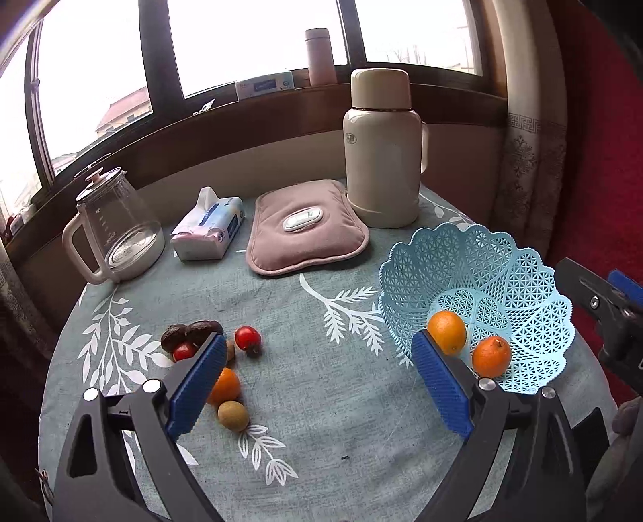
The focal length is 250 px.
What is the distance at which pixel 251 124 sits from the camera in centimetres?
46.1

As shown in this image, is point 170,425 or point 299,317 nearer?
point 170,425

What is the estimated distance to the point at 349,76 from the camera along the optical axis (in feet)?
1.681

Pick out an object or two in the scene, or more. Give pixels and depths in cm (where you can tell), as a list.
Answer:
- cream thermos (381, 148): 30.7 cm
- tissue pack (209, 229): 35.2 cm
- light blue lattice basket (518, 265): 22.7 cm
- brown round fruit (233, 415): 17.0 cm
- glass kettle (112, 229)

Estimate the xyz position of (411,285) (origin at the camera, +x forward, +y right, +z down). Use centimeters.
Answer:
(25.6, 10.1, 2.2)

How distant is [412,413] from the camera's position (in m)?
0.170

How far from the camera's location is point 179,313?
0.285m

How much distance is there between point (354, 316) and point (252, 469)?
0.183m

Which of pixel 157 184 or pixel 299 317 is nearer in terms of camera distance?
pixel 299 317

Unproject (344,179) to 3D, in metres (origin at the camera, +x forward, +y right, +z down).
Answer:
(0.565, 0.061, -0.205)

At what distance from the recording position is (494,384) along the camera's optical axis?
0.063m

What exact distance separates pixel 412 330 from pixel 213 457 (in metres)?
0.224

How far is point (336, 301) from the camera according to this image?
27.4 centimetres

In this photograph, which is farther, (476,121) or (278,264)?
(476,121)

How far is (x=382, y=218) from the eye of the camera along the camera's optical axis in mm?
370

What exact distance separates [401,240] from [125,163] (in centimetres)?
61.8

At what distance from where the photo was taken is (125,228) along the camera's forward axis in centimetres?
34.9

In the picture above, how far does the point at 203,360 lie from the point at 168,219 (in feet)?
1.851
